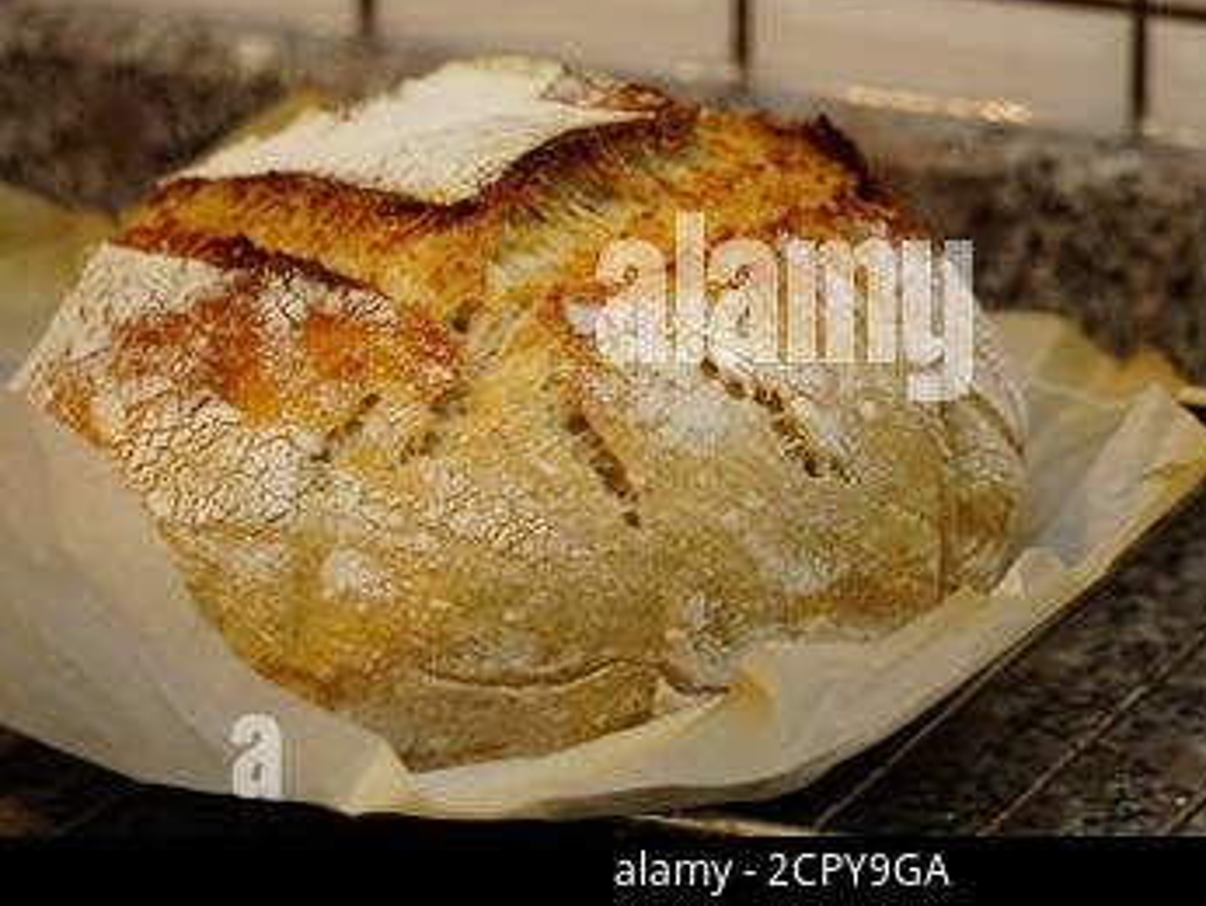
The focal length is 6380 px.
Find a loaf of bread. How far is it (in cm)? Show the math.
Position in the image: (500, 423)
Edge pixels: (54, 332), (1009, 507)
Apparent size = sqrt((1009 - 54)^2 + (507 - 332)^2) = 971 px
Physical size: about 23.0 cm
Distance = focal length * physical size / apparent size = 6380 * 23.0 / 971 = 151.1 cm
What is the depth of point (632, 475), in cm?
149.4
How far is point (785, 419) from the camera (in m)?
1.513
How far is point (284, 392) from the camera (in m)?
1.507
